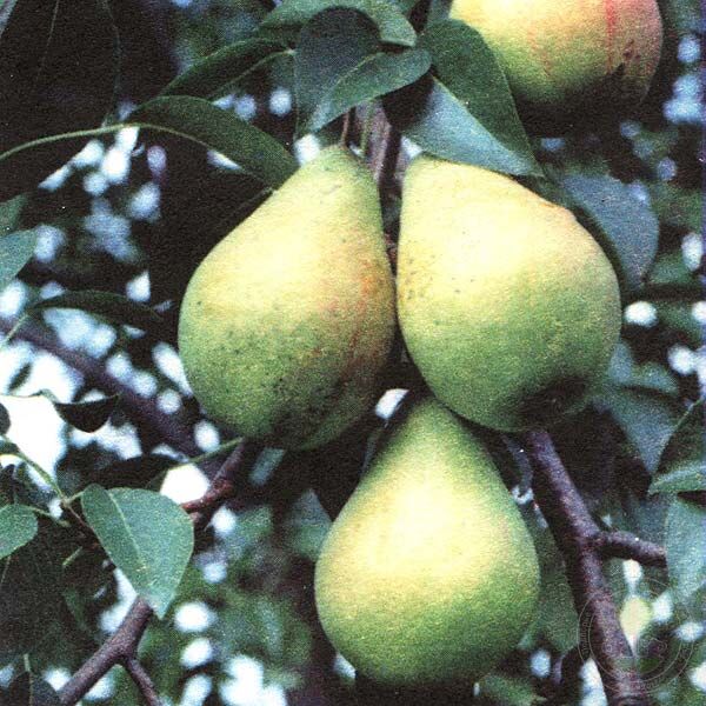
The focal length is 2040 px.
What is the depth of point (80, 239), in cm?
88.1
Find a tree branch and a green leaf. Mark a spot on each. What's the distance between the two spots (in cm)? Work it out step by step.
Tree branch: pixel (110, 653), depth: about 64.0 cm
Green leaf: pixel (219, 134), depth: about 65.6 cm
Offset across the image: about 16.8 cm
Depth offset = 65.6 - 64.0 = 1.6 cm
Distance = sqrt(offset across the image^2 + depth offset^2) = sqrt(16.8^2 + 1.6^2) = 16.9 cm
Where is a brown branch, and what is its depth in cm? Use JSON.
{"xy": [384, 152], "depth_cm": 69.9}
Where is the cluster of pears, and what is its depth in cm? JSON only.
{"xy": [475, 364], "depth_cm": 60.1}
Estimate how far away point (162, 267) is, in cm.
70.2
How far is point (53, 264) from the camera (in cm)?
88.0
